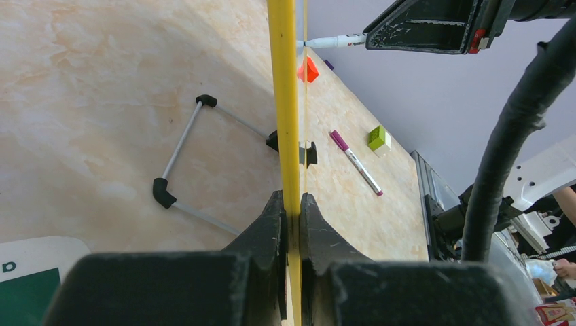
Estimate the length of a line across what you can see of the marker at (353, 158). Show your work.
Real span ≈ 14.2 cm
Edge pixels: (332, 131), (381, 194)
Span in the image = √((381 - 332)² + (194 - 131)²) = 80 px
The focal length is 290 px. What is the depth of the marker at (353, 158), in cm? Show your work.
Distance = focal length · real span / span in the image = 290 · 14.2 / 80 = 51.5 cm
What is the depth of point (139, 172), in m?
0.234
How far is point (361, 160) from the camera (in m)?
0.564
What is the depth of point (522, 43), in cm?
67.6
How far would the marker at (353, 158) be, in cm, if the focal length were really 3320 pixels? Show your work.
Distance = focal length · real span / span in the image = 3320 · 14.2 / 80 = 589.3 cm
